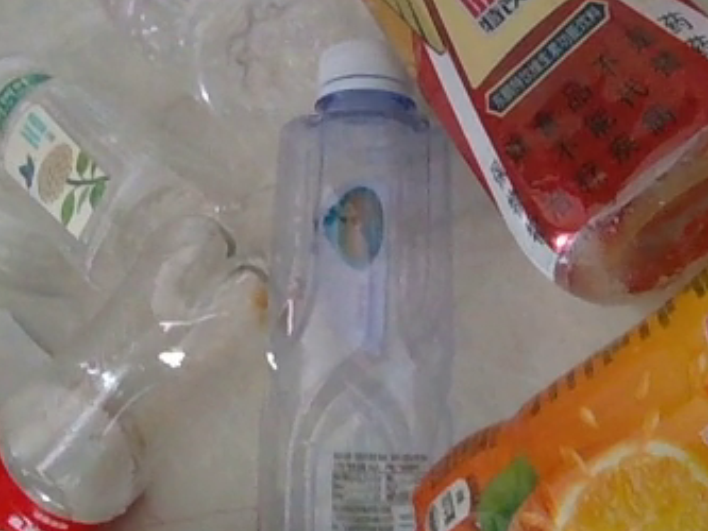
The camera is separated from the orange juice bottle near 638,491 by 176 millimeters.
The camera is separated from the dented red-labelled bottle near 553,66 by 195 millimeters.
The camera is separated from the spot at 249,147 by 343 millimeters.
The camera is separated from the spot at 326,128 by 261 millimeters.
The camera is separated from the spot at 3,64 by 392 millimeters.
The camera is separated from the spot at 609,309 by 246 millimeters.
